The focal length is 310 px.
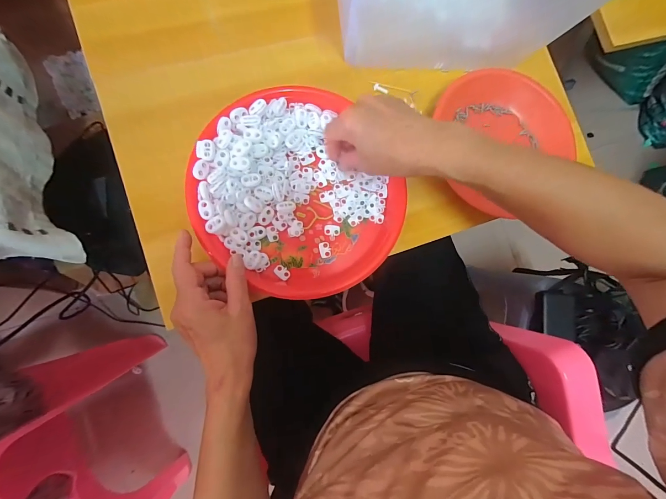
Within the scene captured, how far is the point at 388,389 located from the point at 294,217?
9.19 inches

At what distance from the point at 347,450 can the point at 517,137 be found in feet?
1.44

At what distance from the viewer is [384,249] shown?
35.7 centimetres

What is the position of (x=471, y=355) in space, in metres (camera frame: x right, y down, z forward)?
(0.203, 0.155, 0.451)

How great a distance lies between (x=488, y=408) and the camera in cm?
31.1

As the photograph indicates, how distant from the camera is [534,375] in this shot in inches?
16.81

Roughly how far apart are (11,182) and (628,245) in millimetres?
596

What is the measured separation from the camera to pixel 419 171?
0.27 metres

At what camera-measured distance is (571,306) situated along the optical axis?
600mm

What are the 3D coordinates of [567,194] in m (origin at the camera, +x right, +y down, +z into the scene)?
(0.177, -0.042, 0.232)

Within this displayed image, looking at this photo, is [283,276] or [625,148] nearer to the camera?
[283,276]

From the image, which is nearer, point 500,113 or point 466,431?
point 466,431

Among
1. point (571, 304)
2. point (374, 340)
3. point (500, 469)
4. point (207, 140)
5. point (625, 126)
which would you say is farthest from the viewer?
point (625, 126)

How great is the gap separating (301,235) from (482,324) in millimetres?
306

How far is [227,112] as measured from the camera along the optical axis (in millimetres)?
337

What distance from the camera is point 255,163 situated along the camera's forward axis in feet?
1.14

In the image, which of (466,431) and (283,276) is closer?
(466,431)

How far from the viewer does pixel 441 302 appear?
48.5cm

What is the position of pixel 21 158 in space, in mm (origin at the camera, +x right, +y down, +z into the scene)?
(-360, -105, 356)

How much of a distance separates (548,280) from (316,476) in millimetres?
590

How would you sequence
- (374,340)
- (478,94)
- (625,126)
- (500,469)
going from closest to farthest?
(500,469) < (478,94) < (374,340) < (625,126)

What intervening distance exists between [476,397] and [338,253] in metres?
0.21

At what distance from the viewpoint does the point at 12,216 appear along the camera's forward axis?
13.06 inches
